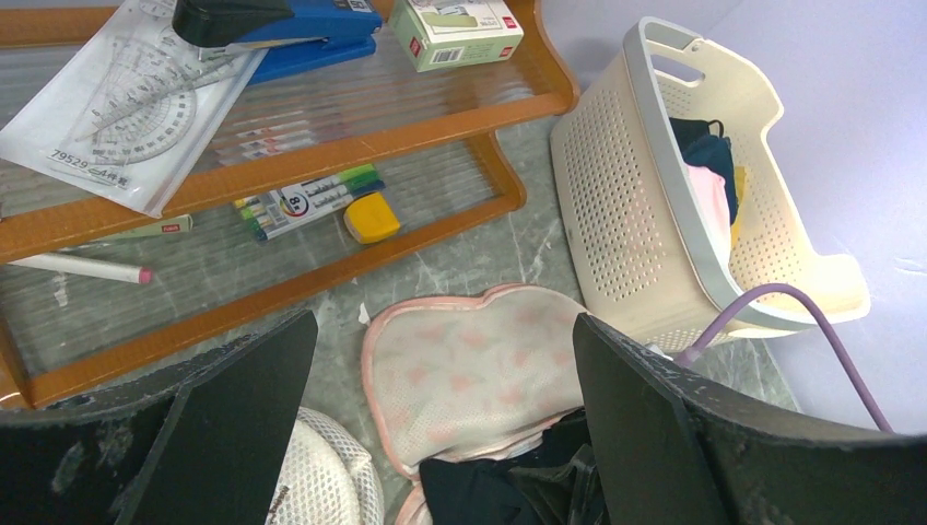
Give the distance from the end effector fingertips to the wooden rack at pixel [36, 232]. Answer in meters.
About 0.219 m
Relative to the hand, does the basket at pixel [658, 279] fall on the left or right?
Right
